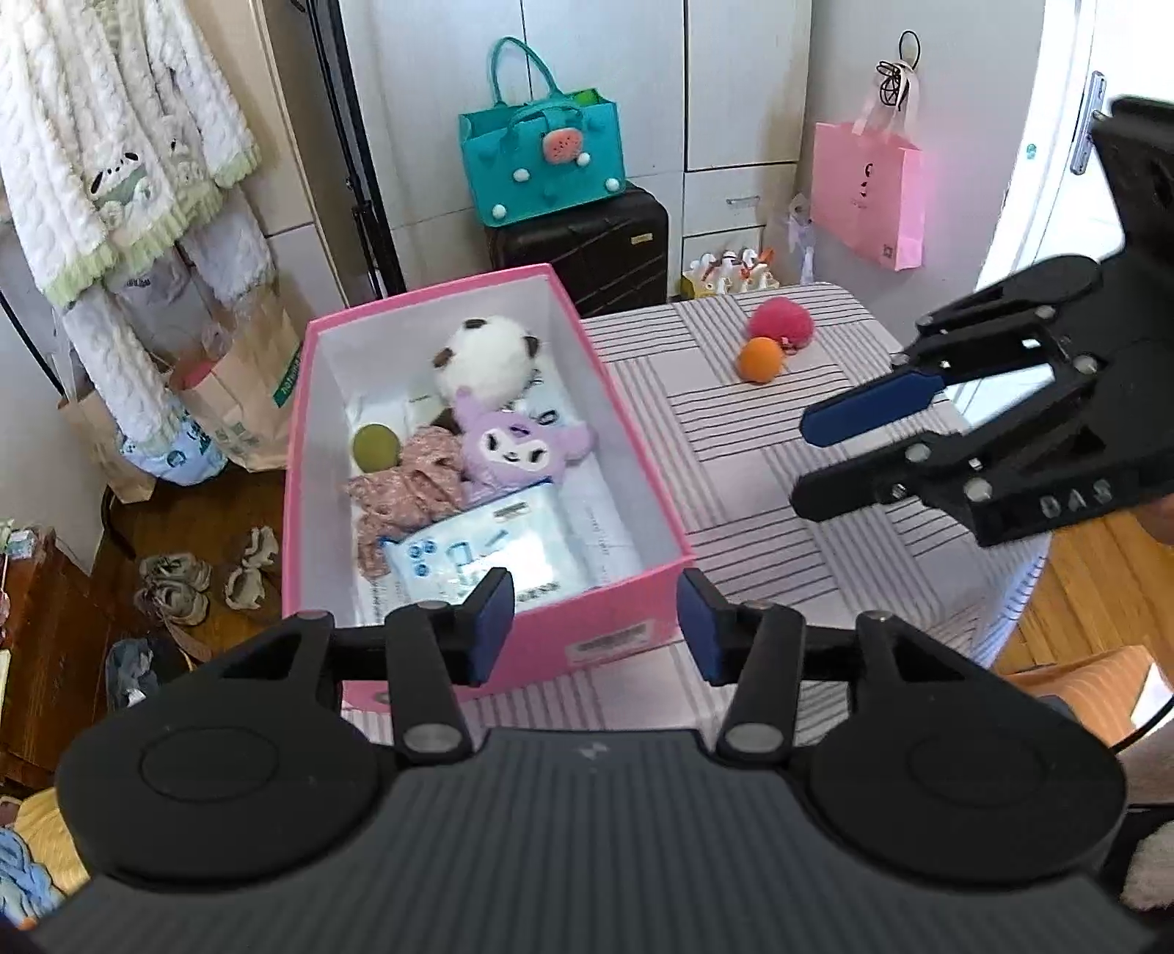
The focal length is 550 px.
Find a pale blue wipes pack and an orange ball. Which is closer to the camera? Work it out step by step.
Pale blue wipes pack: at (500, 551), depth ≈ 34.8 cm
Orange ball: at (761, 360), depth ≈ 46.9 cm
Comparison: 34.8 < 46.9
Closer to the camera: pale blue wipes pack
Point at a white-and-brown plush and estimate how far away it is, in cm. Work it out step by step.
Pixel: (481, 353)
Edges: (434, 356), (537, 366)
Size in pixels = √((537 − 434)² + (366 − 356)²) = 103 px
Actual size ≈ 8.1 cm
Depth = focal length × actual size ÷ size in pixels = 550 × 8.1 ÷ 103 = 43.3 cm
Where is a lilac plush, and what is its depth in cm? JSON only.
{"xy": [514, 448], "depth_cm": 38.3}
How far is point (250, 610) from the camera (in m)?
1.010
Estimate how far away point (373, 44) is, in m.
0.765
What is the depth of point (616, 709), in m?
0.307
